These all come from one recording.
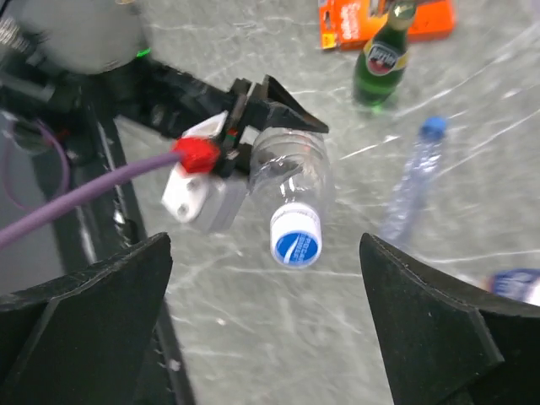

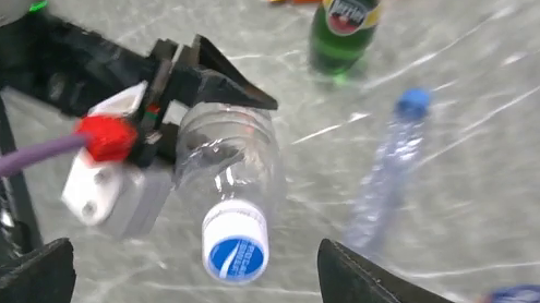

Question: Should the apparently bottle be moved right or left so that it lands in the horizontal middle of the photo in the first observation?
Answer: left

